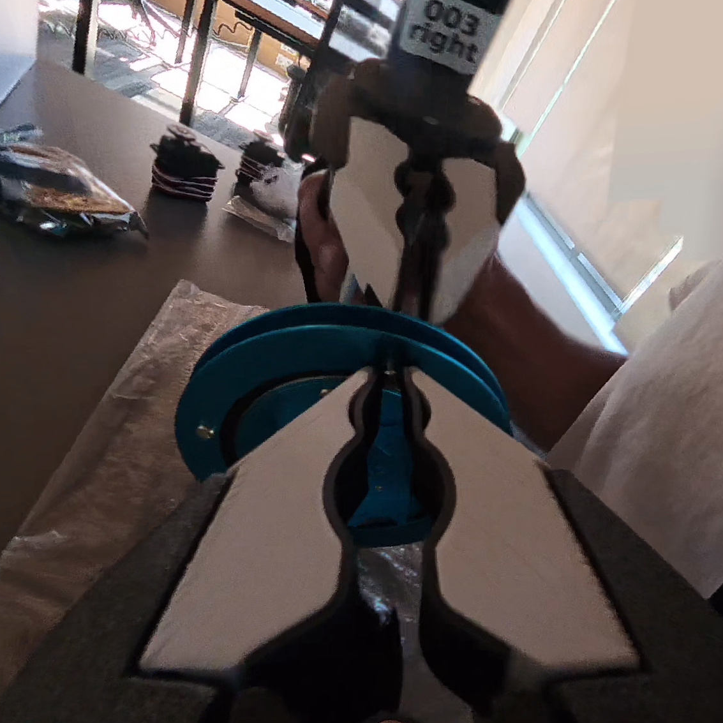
### Of the point at (x=568, y=475) and the point at (x=575, y=137), which is a longer way from the camera?
The point at (x=575, y=137)

### Camera-to-point at (x=484, y=421) range?
0.107 m

### Give an estimate of the distance between the point at (x=484, y=421) and the point at (x=568, y=475).
0.022 m

